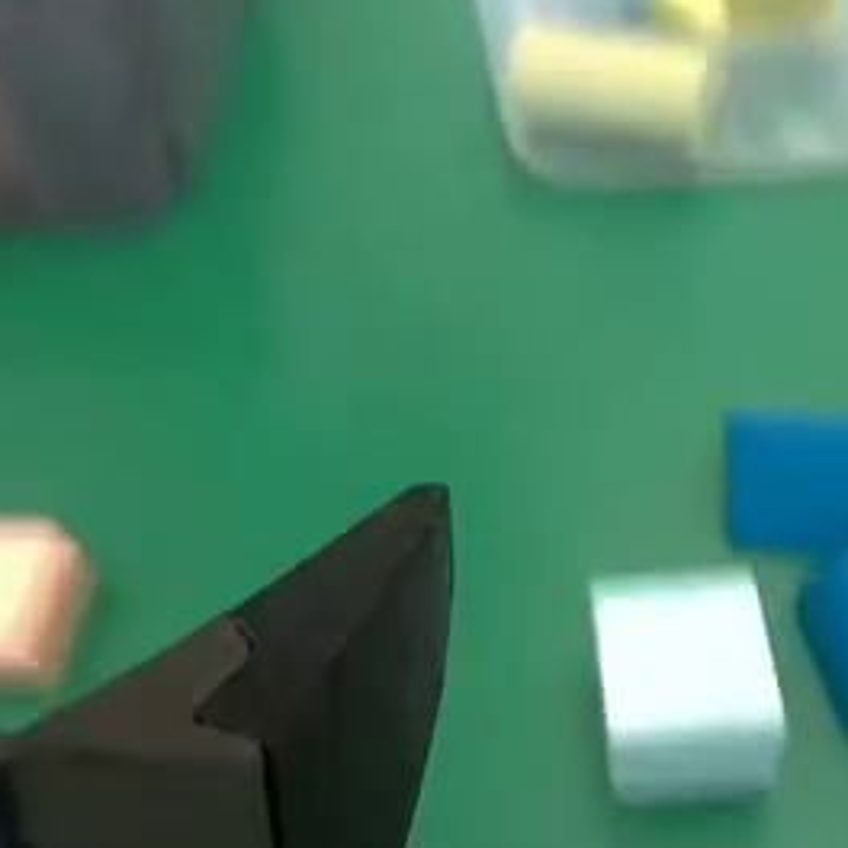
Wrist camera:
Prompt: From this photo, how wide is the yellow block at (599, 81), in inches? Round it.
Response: It's about 1 inch across.

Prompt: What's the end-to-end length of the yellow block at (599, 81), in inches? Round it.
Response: I'd say 2 inches.

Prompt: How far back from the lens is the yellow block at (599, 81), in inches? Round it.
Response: Depth: 12 inches.

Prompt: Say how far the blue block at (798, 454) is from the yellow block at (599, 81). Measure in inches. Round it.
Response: That's roughly 5 inches.

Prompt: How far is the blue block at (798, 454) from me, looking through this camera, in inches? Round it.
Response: Estimated at 9 inches.

